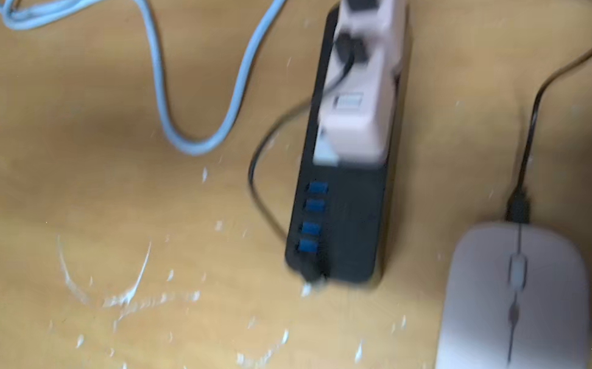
**the camera and the spot at pixel x=406, y=103 less than 50cm apart? (yes/no)**
yes

**What's the camera's distance to the spot at pixel x=12, y=210? Round it.**
about 34cm

**Given the spot at pixel x=318, y=6 and the spot at pixel x=315, y=220, return the one farther from the camera.**
the spot at pixel x=318, y=6

**Distance of the spot at pixel x=358, y=186 from camera < 53cm? (yes/no)**
yes

**How far from the camera would you say the spot at pixel x=28, y=348 is? Round it.**
about 30cm

**Checking: how far is the spot at pixel x=405, y=179 from my camera right now? Round it.**
about 25cm

